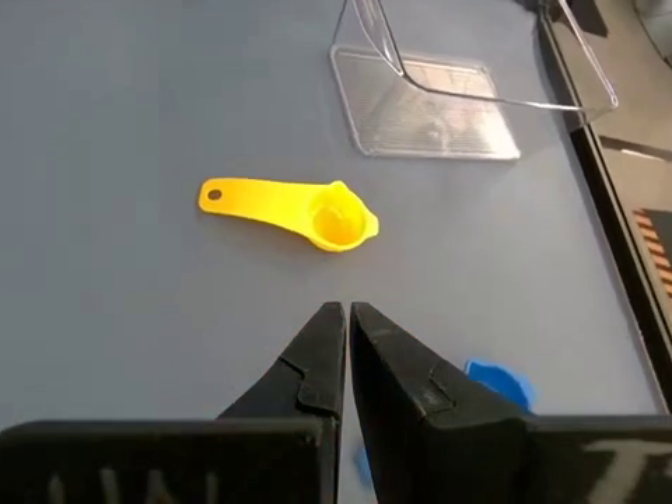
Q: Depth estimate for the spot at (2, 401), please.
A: 23.5cm
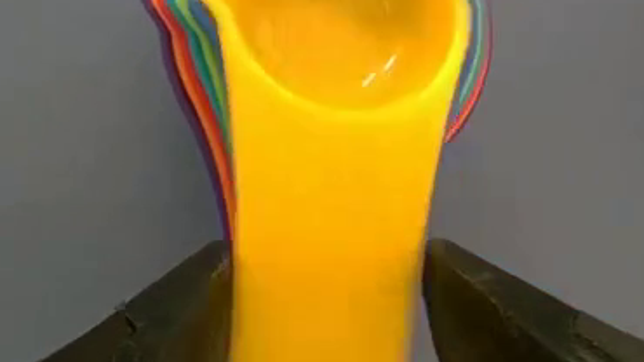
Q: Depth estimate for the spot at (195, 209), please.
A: 19.4cm
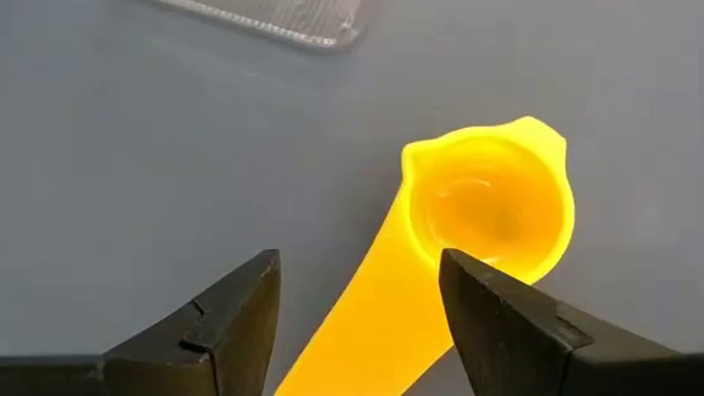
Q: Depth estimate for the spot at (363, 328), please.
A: 13.3cm
